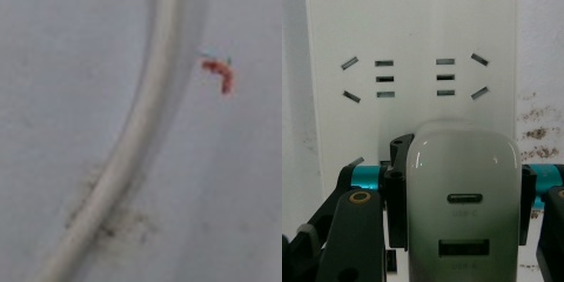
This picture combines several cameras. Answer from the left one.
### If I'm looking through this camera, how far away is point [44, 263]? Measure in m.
It's roughly 0.182m from the lens.

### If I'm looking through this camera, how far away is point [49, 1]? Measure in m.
It's roughly 0.184m from the lens.

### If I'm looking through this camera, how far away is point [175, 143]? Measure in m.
It's roughly 0.181m from the lens.

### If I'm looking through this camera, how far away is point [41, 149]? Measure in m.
It's roughly 0.183m from the lens.

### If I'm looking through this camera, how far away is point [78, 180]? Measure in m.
It's roughly 0.182m from the lens.

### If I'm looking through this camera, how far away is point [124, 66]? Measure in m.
It's roughly 0.183m from the lens.

